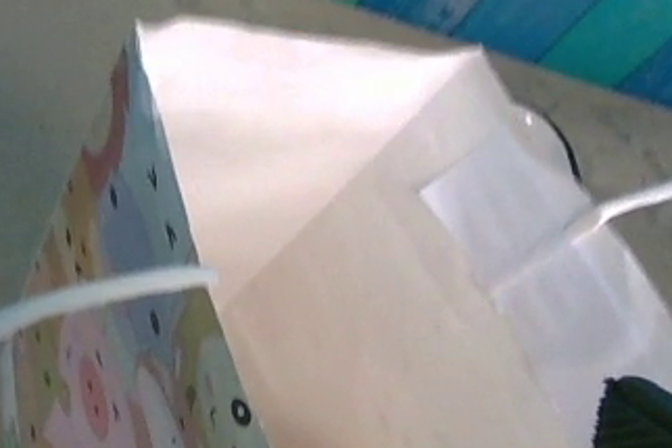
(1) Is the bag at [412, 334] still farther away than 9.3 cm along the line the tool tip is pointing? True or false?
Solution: True.
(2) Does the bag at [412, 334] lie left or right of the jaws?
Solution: Right.
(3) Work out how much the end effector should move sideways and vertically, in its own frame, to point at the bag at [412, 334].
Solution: 7.0 cm right; 12.7 cm down.
